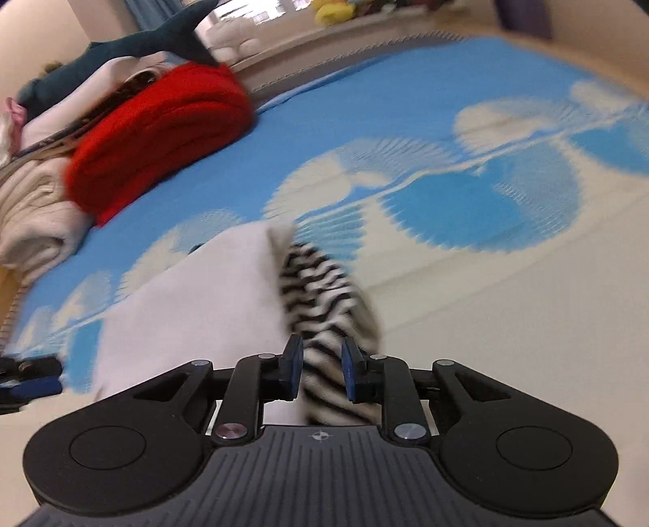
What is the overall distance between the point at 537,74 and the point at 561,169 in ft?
1.349

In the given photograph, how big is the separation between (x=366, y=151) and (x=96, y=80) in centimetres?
78.8

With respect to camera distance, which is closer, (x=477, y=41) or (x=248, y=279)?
(x=248, y=279)

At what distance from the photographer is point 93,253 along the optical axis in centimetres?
63.9

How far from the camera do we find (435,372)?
86mm

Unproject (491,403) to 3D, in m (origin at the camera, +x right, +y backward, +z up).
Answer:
(0.042, -0.061, -0.032)

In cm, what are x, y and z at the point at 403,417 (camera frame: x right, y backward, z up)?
(1.9, -6.2, -3.3)

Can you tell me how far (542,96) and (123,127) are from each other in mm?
924

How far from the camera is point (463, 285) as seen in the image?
0.243m

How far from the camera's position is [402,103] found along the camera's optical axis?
1.681 ft

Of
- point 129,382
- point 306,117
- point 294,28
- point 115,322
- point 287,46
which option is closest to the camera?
point 129,382

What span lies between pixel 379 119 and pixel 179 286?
452 millimetres

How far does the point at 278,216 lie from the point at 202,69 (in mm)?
636

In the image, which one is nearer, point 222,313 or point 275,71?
point 222,313

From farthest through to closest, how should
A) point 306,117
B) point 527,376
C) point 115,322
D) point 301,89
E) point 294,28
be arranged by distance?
point 294,28 → point 301,89 → point 306,117 → point 115,322 → point 527,376

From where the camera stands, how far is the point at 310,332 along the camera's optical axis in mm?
194

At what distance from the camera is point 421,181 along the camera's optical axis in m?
0.348

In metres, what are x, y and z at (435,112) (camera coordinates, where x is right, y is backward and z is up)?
(0.198, -0.452, 0.281)

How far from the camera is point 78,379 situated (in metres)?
0.355

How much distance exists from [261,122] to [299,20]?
41.05 inches

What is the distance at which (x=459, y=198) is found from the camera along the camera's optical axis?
1.011 feet

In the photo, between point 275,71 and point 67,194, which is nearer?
point 67,194

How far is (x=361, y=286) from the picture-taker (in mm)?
285
